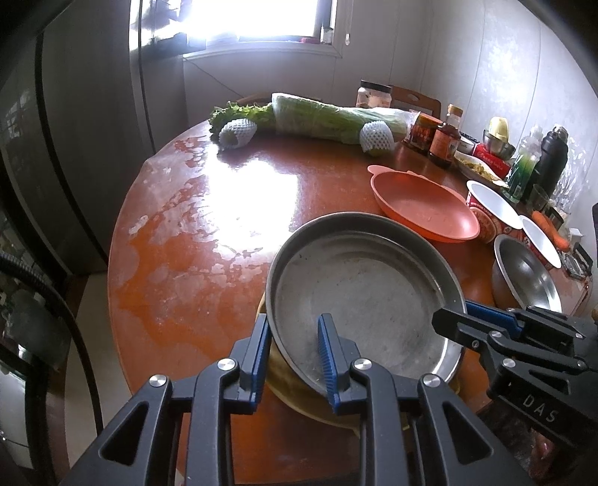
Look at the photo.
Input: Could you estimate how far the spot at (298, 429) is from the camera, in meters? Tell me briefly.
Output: From the lens, the spot at (298, 429) is about 0.113m away.
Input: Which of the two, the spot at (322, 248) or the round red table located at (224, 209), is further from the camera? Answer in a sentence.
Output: Of the spot at (322, 248) and the round red table located at (224, 209), the one farther from the camera is the round red table located at (224, 209).
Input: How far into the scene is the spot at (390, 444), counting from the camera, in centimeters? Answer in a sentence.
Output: Along the camera's viewing axis, the spot at (390, 444) is 4.3cm out.
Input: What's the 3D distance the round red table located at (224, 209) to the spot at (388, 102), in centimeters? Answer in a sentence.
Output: The distance separating the round red table located at (224, 209) and the spot at (388, 102) is roughly 57.6cm.
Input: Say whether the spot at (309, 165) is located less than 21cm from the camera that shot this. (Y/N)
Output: N
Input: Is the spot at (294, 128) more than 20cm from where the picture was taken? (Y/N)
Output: Y
